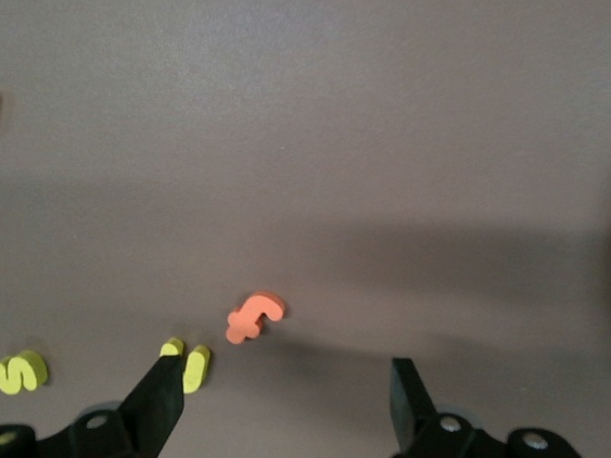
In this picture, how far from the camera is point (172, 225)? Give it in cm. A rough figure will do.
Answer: approximately 21 cm
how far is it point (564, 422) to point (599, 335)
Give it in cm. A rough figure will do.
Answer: approximately 5 cm
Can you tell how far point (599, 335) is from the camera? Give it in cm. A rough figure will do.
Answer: approximately 19 cm
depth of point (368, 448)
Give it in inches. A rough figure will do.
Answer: approximately 9 in
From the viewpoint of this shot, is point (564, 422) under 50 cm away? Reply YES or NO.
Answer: YES
